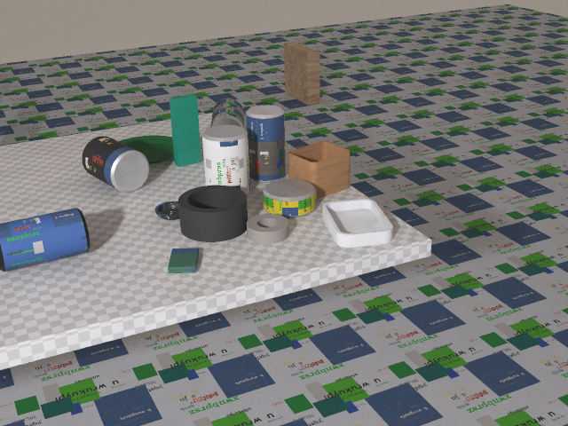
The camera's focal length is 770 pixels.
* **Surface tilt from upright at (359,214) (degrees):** 90
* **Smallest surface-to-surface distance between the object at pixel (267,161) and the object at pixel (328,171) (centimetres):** 3.1
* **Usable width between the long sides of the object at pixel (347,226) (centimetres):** 7.5
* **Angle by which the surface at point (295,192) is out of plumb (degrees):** 90
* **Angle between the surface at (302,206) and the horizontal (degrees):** 90
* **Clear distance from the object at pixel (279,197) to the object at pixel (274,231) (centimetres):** 2.6
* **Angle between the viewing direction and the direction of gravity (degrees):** 65
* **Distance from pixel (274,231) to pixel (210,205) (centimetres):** 13.8
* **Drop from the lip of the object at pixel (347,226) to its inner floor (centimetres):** 1.5
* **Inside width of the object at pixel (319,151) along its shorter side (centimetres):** 6.6
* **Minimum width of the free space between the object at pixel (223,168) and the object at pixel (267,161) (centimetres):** 2.7
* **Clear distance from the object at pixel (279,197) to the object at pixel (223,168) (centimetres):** 4.2
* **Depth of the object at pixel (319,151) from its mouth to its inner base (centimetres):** 6.3
